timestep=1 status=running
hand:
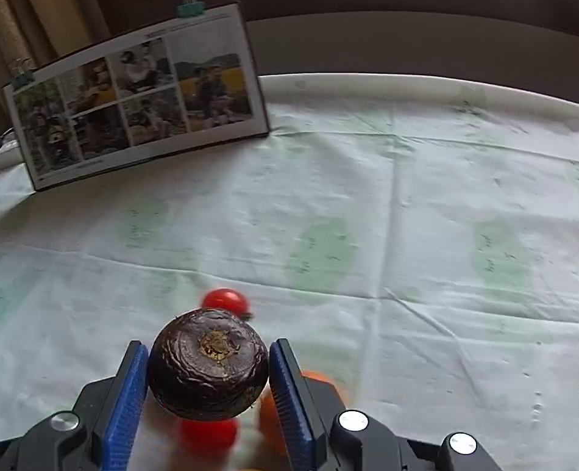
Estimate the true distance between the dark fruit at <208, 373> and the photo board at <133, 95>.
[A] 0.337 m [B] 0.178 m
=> [A]
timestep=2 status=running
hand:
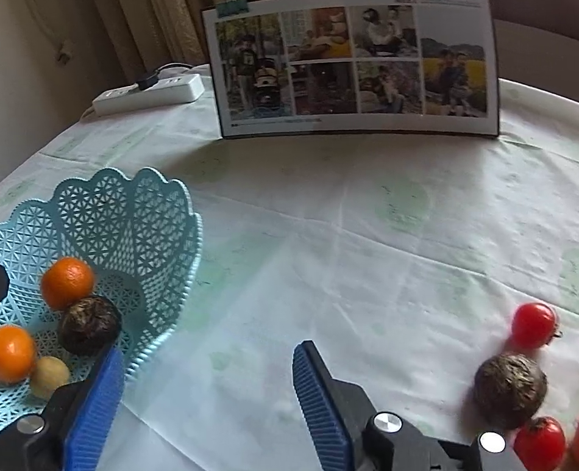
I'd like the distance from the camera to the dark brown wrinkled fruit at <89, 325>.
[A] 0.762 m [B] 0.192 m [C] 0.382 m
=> [B]
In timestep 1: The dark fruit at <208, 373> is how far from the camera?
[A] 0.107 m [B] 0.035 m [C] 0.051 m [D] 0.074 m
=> [A]
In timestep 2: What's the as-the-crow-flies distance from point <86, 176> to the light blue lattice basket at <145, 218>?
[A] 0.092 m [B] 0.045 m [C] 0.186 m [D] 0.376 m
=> [C]
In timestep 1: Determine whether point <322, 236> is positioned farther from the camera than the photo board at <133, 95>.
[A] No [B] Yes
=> [A]
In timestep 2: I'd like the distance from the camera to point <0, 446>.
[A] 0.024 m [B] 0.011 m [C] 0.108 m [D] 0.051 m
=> [D]
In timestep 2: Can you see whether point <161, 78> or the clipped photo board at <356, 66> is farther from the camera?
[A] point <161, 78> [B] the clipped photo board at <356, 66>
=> [A]
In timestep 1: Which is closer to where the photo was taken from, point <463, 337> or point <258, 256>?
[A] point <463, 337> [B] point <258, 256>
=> [A]
